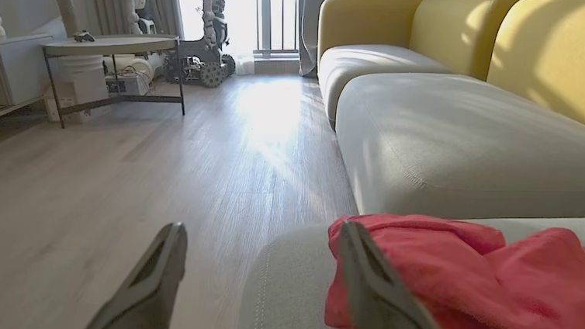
Guess how far the surface at 407,1 is from the lens.
Answer:
2.72 meters
Pick the nearer of the surface at 287,49 and the surface at 125,181.
Answer:
the surface at 125,181
Let me know the depth of the surface at 236,18.
Answer:
3.89 meters
Determine the distance from the surface at 557,59 to the surface at 236,18.
Answer:
3.23 meters
Which of the surface at 302,27 and the surface at 552,26 is at the front, depth-wise?
Answer:
the surface at 552,26
